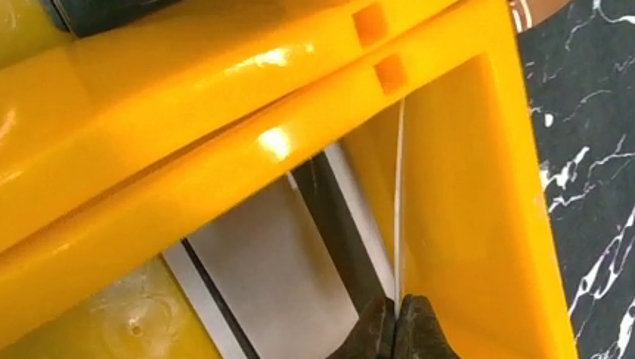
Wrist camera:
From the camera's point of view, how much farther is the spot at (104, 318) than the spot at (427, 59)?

approximately 2.1 inches

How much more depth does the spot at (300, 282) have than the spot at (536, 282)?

approximately 1.8 inches

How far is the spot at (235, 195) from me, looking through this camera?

approximately 4.2 inches

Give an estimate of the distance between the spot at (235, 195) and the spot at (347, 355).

approximately 1.2 inches

